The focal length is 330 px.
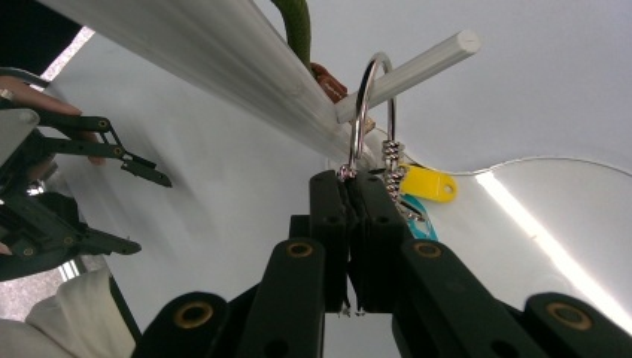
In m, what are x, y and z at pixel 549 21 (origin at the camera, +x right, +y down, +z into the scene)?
(0.161, -0.108, 0.221)

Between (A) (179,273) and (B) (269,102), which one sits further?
(A) (179,273)

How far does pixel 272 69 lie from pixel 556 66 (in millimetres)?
233

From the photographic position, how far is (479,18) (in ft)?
0.770

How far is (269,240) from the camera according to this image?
275mm

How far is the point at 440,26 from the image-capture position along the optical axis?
9.57 inches

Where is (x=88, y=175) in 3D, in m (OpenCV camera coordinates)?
(-0.242, -0.004, 0.344)

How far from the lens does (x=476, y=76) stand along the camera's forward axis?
0.764 ft

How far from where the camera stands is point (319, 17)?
274 millimetres

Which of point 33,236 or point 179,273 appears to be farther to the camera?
point 179,273

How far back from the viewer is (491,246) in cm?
21.4

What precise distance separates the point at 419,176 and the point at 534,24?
0.437ft

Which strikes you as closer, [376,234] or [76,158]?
[376,234]

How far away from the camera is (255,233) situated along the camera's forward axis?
28.0 centimetres

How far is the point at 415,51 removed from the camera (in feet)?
0.812

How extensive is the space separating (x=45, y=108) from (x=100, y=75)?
151mm

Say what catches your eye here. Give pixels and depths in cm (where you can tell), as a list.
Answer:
- metal key ring [361,97]
- teal tag [421,224]
- green strap [294,30]: 8.4 cm
- yellow tag [428,182]: 21.9 cm

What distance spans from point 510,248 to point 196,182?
25.9 centimetres
